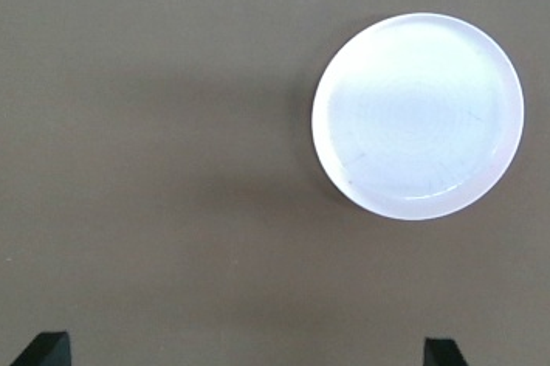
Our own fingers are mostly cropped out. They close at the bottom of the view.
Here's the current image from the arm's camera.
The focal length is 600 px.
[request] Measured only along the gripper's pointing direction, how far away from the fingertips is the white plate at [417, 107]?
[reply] 37.7 cm
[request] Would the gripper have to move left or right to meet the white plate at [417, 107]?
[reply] right
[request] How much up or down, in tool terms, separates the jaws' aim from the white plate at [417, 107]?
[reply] 3.8 cm up
